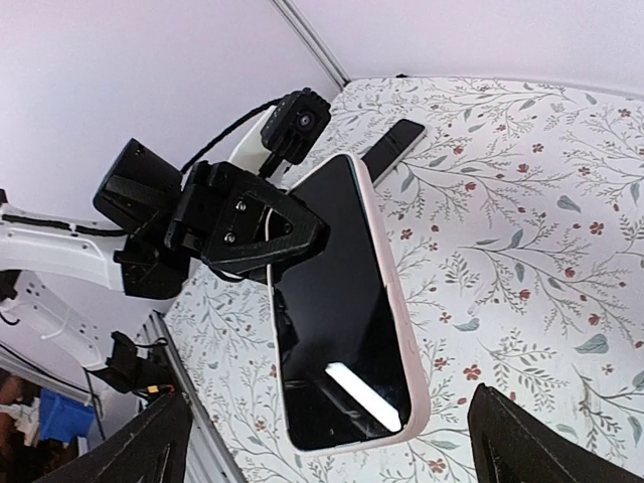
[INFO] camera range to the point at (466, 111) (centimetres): 48.6
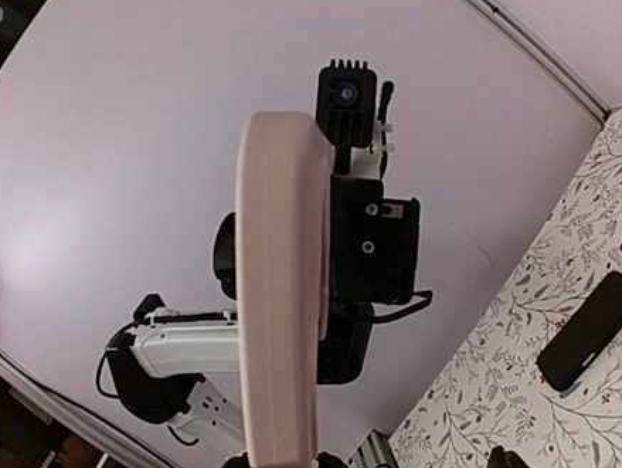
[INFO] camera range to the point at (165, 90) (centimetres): 73.9
